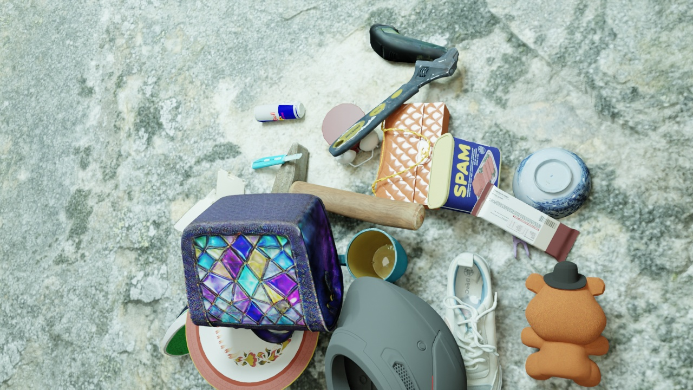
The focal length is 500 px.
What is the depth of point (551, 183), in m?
0.729
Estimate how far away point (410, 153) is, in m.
0.801
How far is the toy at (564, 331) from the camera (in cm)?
68.4
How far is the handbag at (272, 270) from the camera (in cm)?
72.3
